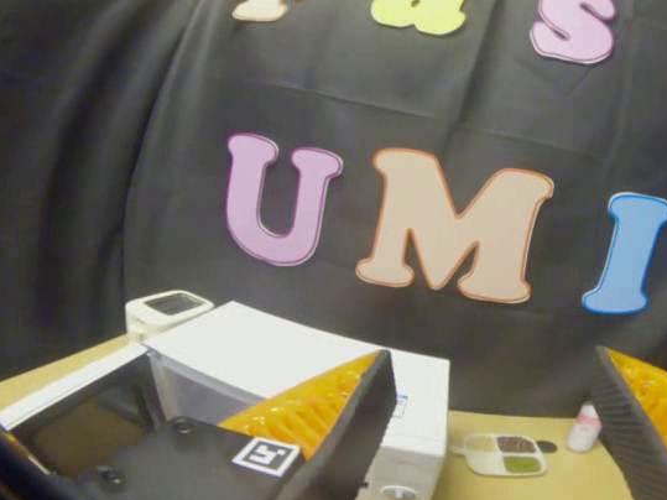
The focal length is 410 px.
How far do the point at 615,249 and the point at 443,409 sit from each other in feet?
1.78

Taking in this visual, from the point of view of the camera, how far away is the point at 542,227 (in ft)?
2.37

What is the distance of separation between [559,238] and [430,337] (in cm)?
37.4

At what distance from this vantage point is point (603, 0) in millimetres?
571

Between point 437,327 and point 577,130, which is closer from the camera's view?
point 577,130

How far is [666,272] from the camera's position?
0.65 metres

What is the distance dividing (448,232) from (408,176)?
154 millimetres

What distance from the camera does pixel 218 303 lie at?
3.159 feet

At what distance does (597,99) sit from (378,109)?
0.48 meters

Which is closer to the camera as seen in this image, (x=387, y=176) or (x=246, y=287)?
(x=387, y=176)

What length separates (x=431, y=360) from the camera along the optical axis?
2.123 ft

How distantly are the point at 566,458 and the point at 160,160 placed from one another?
118.6cm

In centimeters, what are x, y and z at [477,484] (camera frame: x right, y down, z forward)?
(20.1, 51.5, 59.6)

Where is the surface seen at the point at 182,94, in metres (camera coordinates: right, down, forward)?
(-0.420, -0.398, 0.889)

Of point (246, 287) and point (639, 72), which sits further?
point (246, 287)

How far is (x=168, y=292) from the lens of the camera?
95.7cm

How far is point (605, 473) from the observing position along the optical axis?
55.5 centimetres

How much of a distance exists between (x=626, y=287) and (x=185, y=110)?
114.3 centimetres

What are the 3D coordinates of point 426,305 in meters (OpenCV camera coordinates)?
(0.192, 0.135, 0.827)

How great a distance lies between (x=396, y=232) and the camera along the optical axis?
815 millimetres

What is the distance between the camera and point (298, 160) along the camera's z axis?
0.85m
